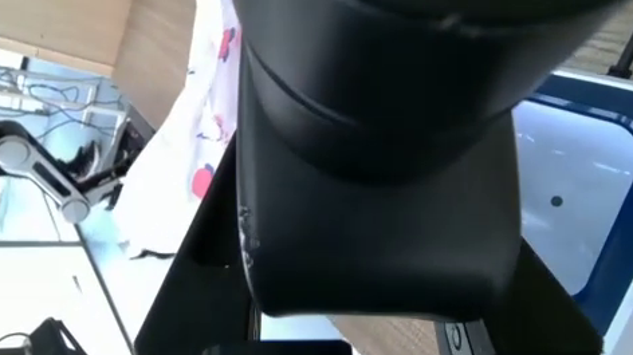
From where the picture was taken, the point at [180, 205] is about 334 mm away.
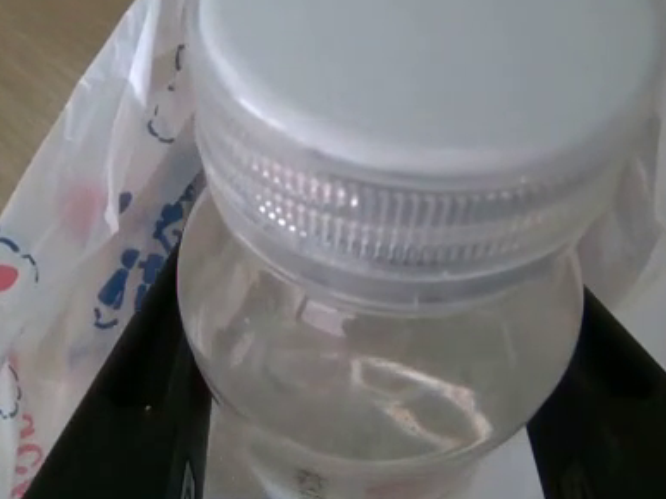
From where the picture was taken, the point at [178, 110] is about 239 mm away.
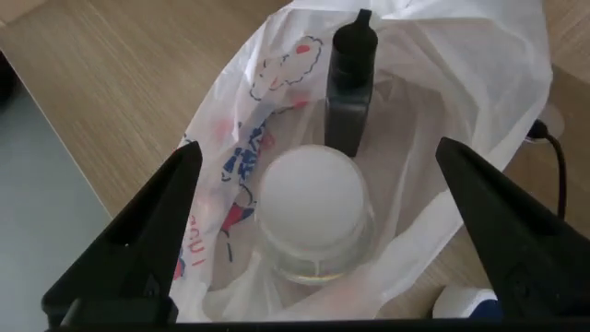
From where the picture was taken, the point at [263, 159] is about 316 mm away.
